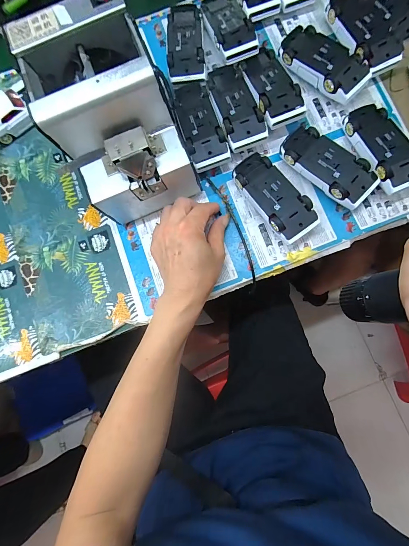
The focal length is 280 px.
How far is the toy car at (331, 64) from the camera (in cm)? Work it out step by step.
Edges: (285, 36), (360, 89)
Actual size ≈ 12.7 cm
Size in pixels = √((360 - 285)² + (89 - 36)²) = 92 px
Distance = focal length · actual size / size in pixels = 280 · 12.7 / 92 = 38.7 cm
